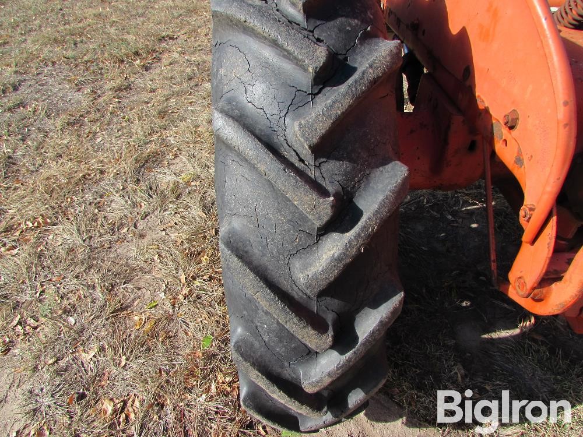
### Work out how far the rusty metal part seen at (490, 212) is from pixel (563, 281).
221 mm

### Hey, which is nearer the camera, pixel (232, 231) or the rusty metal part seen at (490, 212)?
pixel (232, 231)

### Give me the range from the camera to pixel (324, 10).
844 mm

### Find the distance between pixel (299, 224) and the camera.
843 mm

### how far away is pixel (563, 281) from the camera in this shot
875 mm

